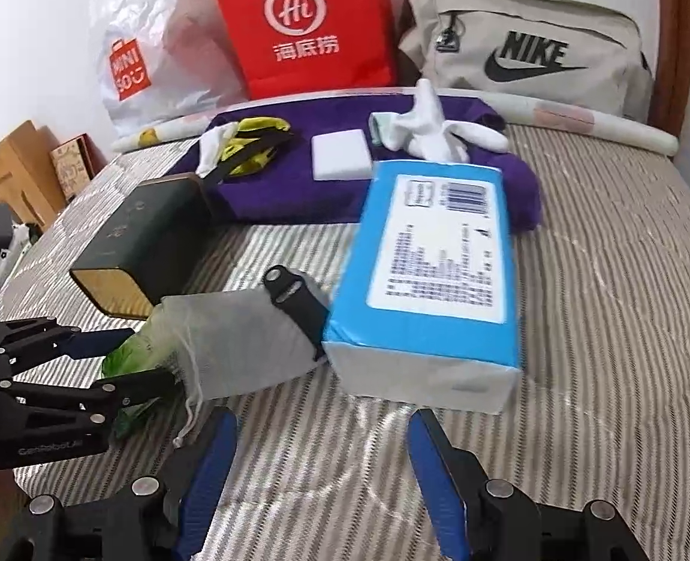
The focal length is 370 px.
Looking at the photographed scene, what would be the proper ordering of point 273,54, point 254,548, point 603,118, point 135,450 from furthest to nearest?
1. point 273,54
2. point 603,118
3. point 135,450
4. point 254,548

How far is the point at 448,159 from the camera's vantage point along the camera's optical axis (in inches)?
11.91

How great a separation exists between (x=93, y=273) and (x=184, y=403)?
12.4cm

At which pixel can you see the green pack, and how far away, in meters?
[128, 356], 0.206 meters

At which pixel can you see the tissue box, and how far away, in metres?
[436, 271], 0.176 metres

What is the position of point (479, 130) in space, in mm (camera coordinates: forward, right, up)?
(279, 114, 128)

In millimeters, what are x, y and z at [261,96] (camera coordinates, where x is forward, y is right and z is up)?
(532, -129, 301)

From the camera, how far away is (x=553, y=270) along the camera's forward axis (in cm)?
24.5

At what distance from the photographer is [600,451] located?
0.504ft

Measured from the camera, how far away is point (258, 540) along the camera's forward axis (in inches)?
5.97

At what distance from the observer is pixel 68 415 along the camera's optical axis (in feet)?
0.422

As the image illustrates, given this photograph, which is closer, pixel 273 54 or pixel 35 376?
pixel 35 376

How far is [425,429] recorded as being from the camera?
10.2 cm

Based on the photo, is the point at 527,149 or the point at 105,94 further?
the point at 105,94

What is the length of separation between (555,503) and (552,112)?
1.384 feet

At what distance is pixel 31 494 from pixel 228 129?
0.410m

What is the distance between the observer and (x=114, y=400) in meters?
0.160

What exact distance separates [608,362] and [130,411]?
1.022 feet

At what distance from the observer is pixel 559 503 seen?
142 millimetres
